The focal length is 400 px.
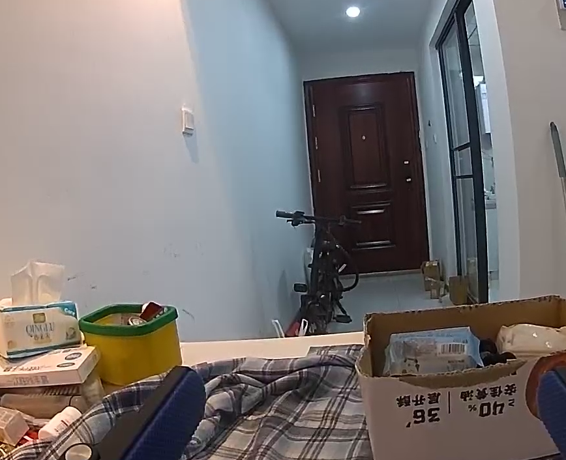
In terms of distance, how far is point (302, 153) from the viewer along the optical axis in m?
3.876

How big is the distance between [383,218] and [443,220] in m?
0.852

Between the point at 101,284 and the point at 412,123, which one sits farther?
the point at 412,123

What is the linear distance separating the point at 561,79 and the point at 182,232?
5.433ft

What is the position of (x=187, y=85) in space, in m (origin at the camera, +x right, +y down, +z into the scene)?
(-0.386, -0.548, 1.450)

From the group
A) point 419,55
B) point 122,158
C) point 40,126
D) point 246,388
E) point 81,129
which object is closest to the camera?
point 246,388

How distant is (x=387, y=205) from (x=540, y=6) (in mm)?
2946

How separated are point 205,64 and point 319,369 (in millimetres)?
1520

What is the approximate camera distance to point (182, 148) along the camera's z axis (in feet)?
4.638

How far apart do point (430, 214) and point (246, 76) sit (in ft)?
8.301

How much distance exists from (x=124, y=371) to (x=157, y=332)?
0.240 ft

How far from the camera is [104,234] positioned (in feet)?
3.077

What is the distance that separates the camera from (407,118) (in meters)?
4.011

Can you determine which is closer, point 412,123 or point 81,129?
point 81,129

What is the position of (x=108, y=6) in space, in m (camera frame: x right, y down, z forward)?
(-0.514, -0.606, 0.909)

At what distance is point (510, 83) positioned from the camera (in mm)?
1390

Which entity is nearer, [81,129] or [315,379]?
[315,379]

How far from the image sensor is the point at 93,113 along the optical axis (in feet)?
2.965

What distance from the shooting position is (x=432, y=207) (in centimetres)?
382.0

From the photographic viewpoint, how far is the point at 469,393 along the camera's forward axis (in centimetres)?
23.4

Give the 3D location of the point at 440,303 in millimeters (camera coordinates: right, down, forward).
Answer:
(1234, 588, 2961)

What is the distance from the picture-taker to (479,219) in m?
2.417

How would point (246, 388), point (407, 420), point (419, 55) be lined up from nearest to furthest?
point (407, 420) → point (246, 388) → point (419, 55)
